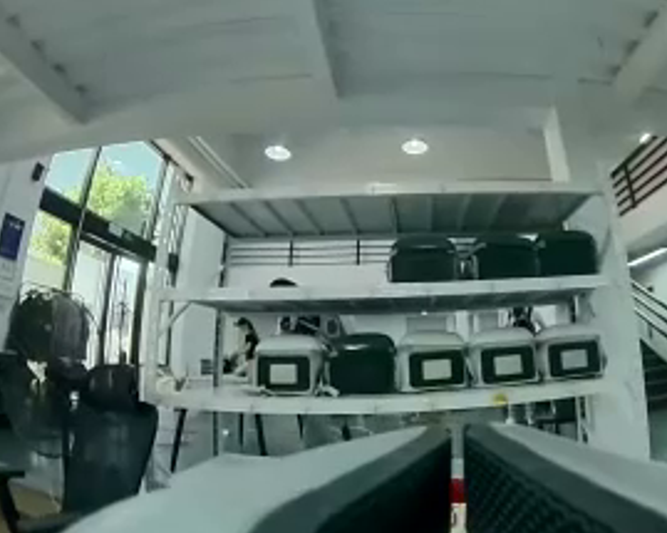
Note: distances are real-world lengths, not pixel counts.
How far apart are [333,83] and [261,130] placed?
58.1 centimetres

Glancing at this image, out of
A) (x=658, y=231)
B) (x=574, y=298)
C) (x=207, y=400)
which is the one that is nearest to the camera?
(x=207, y=400)

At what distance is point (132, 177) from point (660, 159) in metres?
7.61

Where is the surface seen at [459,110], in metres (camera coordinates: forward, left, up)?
(2.089, -0.740, 0.976)

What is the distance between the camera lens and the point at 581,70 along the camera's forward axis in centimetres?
181.8

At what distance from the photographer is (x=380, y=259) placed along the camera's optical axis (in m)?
2.12

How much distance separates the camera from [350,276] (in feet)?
7.09

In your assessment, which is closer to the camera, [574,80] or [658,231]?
[574,80]

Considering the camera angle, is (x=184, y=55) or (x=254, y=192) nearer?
(x=254, y=192)

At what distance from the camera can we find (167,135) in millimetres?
2567

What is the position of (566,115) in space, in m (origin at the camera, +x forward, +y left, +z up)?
(1.888, -1.400, 0.962)

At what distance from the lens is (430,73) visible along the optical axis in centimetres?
210.6

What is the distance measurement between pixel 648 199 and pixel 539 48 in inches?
143.81

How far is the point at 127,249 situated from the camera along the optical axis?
18.922 feet

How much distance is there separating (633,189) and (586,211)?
3957mm

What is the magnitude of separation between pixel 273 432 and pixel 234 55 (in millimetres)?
2866

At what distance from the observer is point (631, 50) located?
1552mm

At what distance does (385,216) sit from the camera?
1.81m

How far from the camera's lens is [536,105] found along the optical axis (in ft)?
6.48

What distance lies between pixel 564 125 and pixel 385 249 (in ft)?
4.43

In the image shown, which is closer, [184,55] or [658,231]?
[184,55]

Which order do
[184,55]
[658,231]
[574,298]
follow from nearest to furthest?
1. [574,298]
2. [184,55]
3. [658,231]

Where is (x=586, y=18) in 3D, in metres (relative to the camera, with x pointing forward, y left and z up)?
(1.446, -1.277, 1.375)
